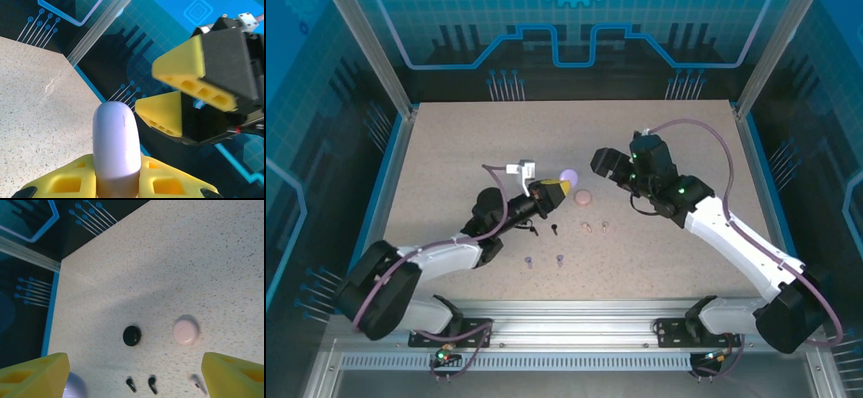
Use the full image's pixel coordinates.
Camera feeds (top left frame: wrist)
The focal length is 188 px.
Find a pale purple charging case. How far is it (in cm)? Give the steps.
Position in the image: (115, 151)
Opposite edges: (93, 155), (140, 152)
Span in pixels = √((140 − 93)² + (155 − 152)²) = 47 px
Actual span ≈ 1.9 cm
Distance = focal length × actual span / span in pixels = 188 × 1.9 / 47 = 7.6 cm
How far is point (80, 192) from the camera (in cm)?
6.0
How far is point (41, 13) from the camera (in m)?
0.59
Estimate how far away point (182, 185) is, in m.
0.06
